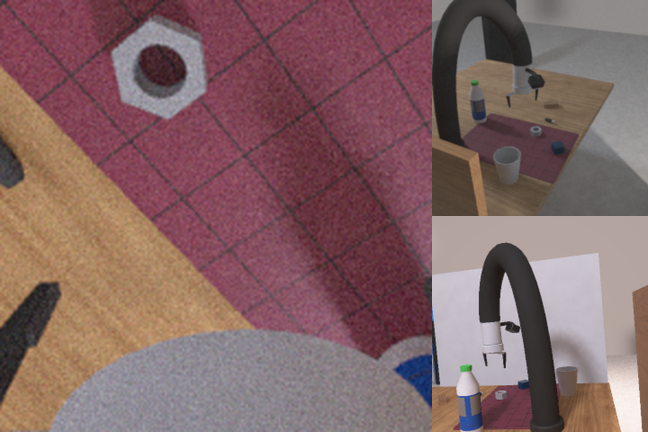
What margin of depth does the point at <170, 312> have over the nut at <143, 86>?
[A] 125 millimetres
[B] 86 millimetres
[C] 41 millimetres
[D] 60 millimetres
[B] 86 millimetres
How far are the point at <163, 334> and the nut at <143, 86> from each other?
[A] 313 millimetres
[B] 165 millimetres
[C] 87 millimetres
[B] 165 millimetres
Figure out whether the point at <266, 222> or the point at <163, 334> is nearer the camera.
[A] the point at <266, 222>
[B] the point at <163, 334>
[A] the point at <266, 222>
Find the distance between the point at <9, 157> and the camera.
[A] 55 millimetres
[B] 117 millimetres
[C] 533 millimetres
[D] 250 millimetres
[D] 250 millimetres
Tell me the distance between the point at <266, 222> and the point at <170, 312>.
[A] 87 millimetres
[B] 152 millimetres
[A] 87 millimetres
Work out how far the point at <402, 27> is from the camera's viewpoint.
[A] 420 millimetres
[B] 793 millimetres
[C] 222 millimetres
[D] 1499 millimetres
[C] 222 millimetres
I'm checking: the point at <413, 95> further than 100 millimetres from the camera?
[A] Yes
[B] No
[A] Yes
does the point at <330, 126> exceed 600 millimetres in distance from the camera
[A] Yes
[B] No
[B] No
